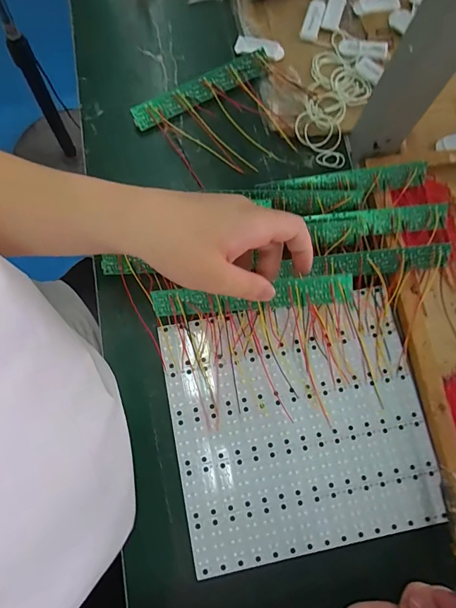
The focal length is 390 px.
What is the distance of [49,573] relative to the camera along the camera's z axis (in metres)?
0.24

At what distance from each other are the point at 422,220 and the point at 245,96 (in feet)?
0.80

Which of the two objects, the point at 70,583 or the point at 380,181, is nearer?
the point at 70,583

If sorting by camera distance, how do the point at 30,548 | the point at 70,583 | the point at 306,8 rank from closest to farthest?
the point at 30,548 < the point at 70,583 < the point at 306,8

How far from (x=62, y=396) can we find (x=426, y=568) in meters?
0.33

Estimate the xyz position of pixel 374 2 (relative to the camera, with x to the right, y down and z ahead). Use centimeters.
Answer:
(18.0, -37.1, 48.5)

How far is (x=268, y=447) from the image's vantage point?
37.5cm

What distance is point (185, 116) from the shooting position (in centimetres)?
45.6

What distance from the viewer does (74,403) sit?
0.31 m

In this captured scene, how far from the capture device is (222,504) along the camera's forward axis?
36.2 centimetres

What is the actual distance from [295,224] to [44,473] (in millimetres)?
251

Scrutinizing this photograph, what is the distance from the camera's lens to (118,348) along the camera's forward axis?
1.319 feet

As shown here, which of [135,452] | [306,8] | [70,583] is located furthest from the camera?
[306,8]

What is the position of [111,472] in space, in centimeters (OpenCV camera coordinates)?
(-9.3, 13.4, 31.3)

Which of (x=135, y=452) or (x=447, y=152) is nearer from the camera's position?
(x=135, y=452)

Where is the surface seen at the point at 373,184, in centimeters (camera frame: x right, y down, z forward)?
(15.2, -12.4, 41.1)

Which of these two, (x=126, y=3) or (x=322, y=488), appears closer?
(x=322, y=488)

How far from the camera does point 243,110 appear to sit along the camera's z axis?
17.88 inches

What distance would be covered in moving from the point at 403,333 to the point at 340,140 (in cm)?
22.9

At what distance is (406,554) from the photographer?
34.2 centimetres

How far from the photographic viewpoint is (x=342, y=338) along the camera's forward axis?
1.313 feet

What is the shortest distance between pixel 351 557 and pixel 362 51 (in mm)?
540

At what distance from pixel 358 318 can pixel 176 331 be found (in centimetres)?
18.6
